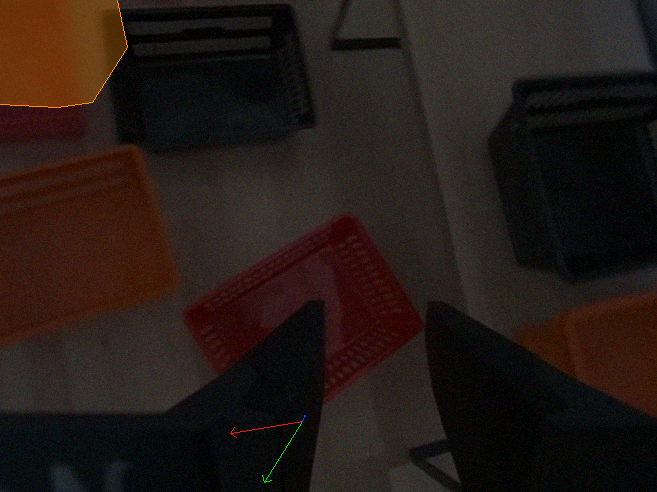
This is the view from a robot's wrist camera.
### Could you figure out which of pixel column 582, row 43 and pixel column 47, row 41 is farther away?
Pixel column 47, row 41

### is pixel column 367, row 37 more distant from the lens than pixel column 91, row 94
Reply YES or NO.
YES

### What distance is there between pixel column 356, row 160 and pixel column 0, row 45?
About 320 mm

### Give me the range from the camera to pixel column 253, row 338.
About 375 mm

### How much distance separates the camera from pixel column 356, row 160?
About 425 mm

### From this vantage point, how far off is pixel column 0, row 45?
About 370 mm

